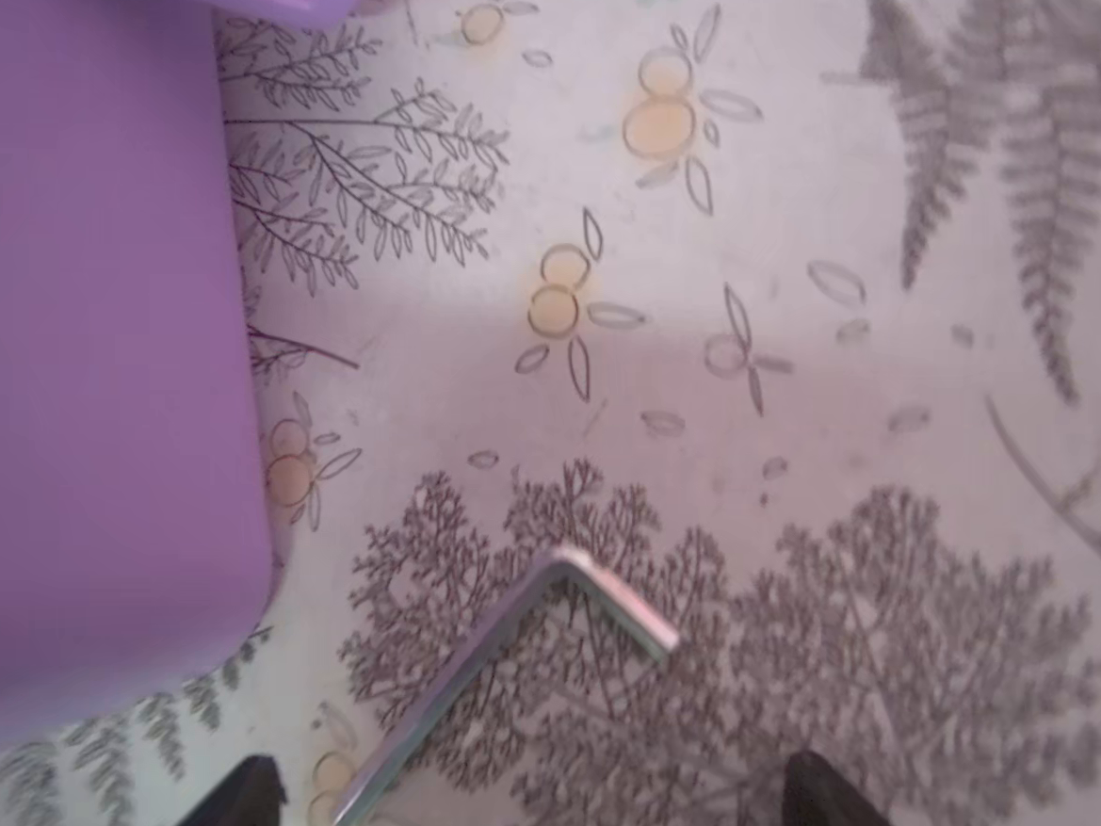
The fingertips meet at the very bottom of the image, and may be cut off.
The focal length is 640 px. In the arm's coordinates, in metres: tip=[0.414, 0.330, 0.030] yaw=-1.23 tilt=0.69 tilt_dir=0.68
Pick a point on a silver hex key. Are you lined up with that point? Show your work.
Silver hex key: pixel (463, 669)
Spot straight below the gripper: (546, 763)
Gap right in the picture: about -0.015 m
Gap up in the picture: about 0.014 m
Picture right, in the arm's axes = (cos(yaw), sin(yaw)) = (cos(-1.23), sin(-1.23)) = (0.334, -0.942)
Picture up, in the arm's axes = (-sin(yaw), cos(yaw)) = (0.942, 0.334)
Move = gap right * picture right + gap up * picture up = -0.015 * (0.334, -0.942) + 0.014 * (0.942, 0.334) = (0.008, 0.019) m
New position = tip + move = (0.414, 0.330) + (0.008, 0.019) = (0.422, 0.349) m
Distance to move = sqrt(0.008^2 + 0.019^2) = 0.021 m
Lined up (within 0.02 m)? 0.021 >= 0.02, so no
